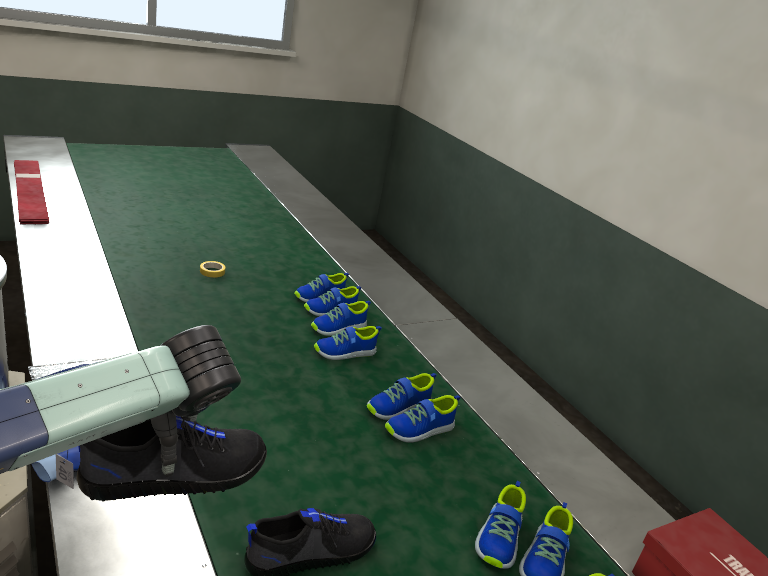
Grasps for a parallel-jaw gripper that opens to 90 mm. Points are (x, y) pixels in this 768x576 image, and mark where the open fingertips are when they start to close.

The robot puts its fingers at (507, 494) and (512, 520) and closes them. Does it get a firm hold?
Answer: No

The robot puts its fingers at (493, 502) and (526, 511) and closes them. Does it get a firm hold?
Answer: Yes

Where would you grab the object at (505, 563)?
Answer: [[485, 515], [525, 527]]

